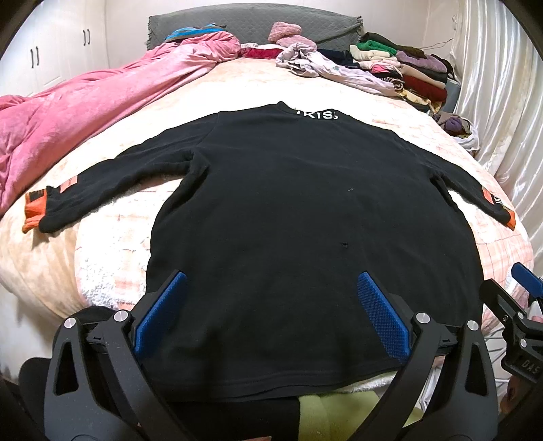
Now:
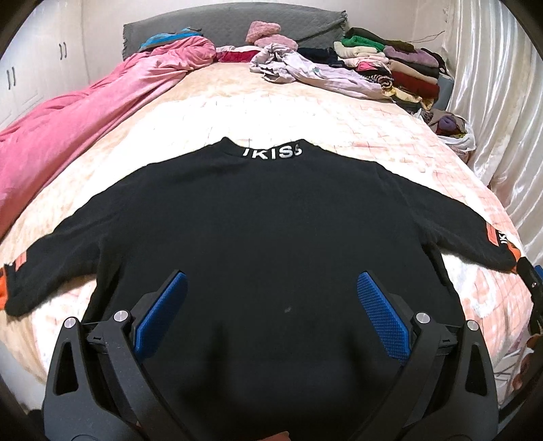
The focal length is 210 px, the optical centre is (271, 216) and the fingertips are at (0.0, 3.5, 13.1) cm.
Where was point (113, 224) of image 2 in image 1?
[195, 143]
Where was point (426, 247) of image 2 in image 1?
[433, 179]
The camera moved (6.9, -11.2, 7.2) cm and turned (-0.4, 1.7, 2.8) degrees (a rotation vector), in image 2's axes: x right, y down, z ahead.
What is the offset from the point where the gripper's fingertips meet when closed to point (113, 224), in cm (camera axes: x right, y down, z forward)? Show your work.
In image 1: (195, 143)
Lens distortion: too large to triangulate
Depth by eye ≈ 19.9 cm
Right of the camera ≈ -19.0 cm
Down from the camera ≈ 1.1 cm
Offset = (right, down, depth) − fingertips = (-19.0, 1.1, 19.9) − (0.0, 3.5, 13.1) = (-19.0, -2.4, 6.8) cm
If I closed now, would that point be between the fingertips? no
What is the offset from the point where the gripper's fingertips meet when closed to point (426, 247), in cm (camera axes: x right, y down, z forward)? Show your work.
In image 1: (433, 179)
Lens distortion: too large to triangulate
Depth by eye ≈ 20.2 cm
Right of the camera ≈ 19.0 cm
Down from the camera ≈ 3.9 cm
Offset = (right, down, depth) − fingertips = (19.0, 3.9, 20.2) − (0.0, 3.5, 13.1) = (19.0, 0.4, 7.1) cm
If I closed now, would that point be between the fingertips? no
